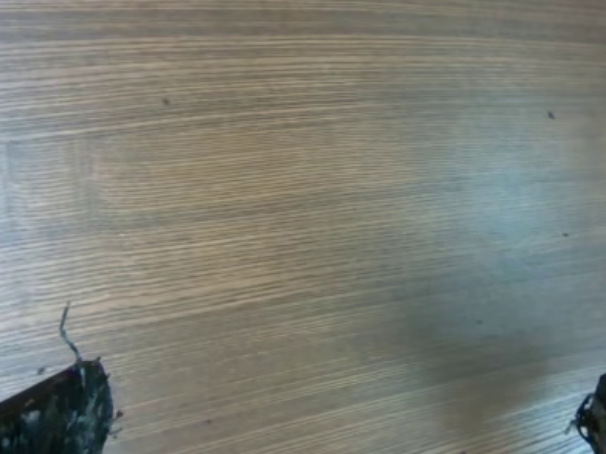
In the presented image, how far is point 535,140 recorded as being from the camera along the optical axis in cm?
34.0

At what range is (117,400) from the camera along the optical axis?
11.42 inches

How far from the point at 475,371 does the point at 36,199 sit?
0.962ft

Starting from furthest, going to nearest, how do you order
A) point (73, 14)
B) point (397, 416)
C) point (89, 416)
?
point (397, 416) > point (73, 14) > point (89, 416)

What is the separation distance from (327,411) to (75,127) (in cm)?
22.1

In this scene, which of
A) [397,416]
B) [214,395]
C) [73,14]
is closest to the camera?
[73,14]

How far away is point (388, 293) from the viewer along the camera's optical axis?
0.325m

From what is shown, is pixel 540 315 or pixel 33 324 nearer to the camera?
pixel 33 324

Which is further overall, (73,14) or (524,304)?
(524,304)

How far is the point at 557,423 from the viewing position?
375mm

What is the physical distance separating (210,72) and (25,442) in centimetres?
23.6

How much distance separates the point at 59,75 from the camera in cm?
26.5

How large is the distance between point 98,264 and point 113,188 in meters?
0.041

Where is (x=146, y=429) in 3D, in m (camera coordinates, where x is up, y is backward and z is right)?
(-0.114, -0.296, -0.087)

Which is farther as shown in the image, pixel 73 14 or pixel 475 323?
pixel 475 323

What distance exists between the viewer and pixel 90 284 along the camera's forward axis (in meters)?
0.280

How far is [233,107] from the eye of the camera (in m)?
0.287

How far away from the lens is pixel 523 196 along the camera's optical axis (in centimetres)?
34.2

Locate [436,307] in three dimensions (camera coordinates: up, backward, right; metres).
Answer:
(-0.055, -0.334, 0.091)

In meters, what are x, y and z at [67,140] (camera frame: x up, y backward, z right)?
(0.045, -0.269, -0.119)

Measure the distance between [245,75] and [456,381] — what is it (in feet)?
0.811

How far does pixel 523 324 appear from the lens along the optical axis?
13.98 inches

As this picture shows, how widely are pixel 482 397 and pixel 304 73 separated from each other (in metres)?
0.256
